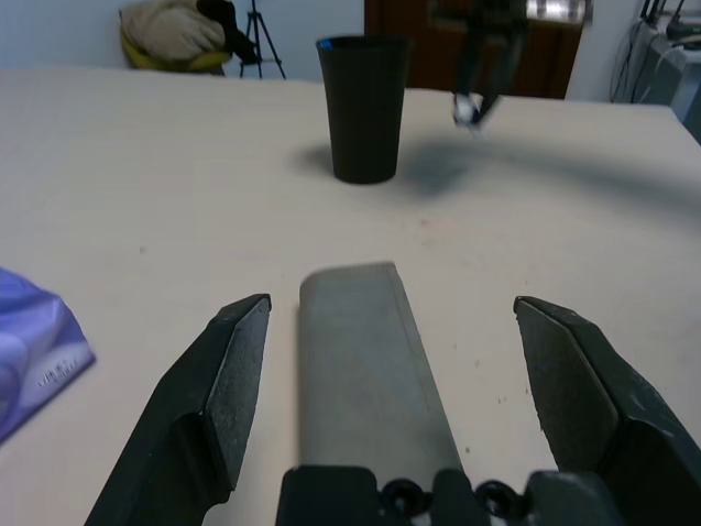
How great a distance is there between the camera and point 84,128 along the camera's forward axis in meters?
0.55

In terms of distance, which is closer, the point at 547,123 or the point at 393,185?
the point at 393,185

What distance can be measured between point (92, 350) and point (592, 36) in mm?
2175

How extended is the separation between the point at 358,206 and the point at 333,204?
0.02 metres

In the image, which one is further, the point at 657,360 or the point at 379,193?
the point at 379,193

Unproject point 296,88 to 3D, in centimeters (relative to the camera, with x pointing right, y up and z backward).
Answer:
(-8.6, 28.1, -69.7)

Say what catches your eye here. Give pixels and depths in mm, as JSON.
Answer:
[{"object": "case", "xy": [362, 363], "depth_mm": 185}]

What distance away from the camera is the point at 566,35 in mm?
1741

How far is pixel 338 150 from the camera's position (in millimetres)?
382

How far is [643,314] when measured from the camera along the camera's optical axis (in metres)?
0.24

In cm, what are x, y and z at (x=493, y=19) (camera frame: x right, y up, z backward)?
(9.5, 16.2, -28.6)

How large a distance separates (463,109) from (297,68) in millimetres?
2172

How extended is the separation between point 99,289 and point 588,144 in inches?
19.00

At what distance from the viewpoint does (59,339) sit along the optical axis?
199 mm

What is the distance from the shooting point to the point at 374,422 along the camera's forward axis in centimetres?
16.2

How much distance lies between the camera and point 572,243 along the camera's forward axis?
1.002ft

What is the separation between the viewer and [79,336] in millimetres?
210

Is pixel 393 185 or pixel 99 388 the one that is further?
pixel 393 185
